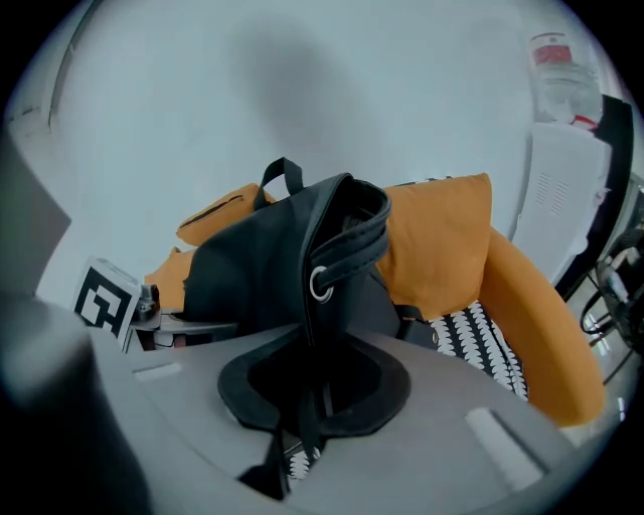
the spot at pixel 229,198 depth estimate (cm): 33.2
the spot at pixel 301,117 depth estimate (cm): 31.1
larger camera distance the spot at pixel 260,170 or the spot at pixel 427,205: spot at pixel 260,170
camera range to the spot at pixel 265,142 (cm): 35.0
